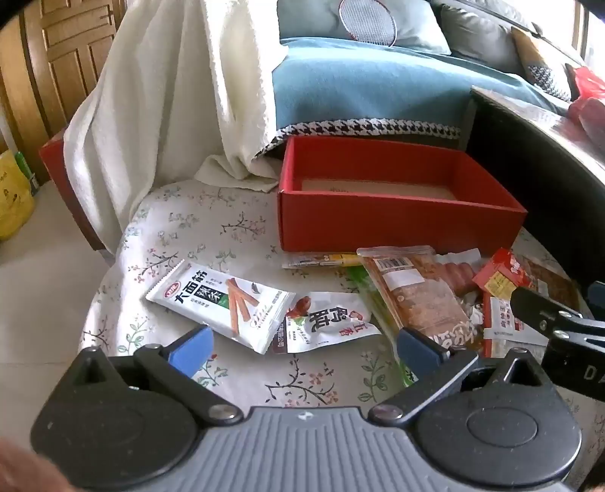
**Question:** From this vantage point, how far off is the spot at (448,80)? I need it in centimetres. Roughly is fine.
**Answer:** 36 centimetres.

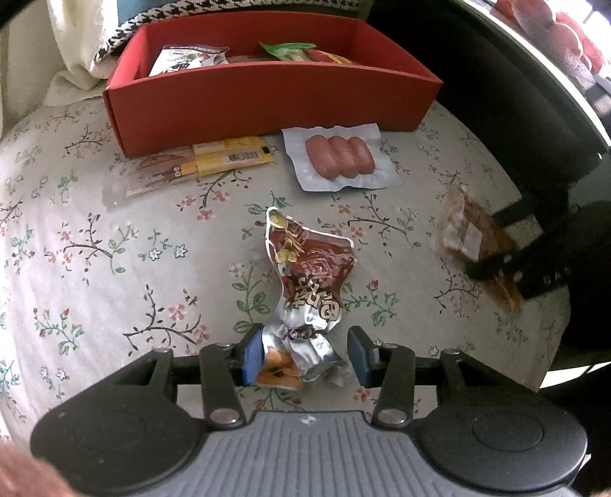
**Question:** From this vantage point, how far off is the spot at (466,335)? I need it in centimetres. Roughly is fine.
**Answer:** 19 centimetres.

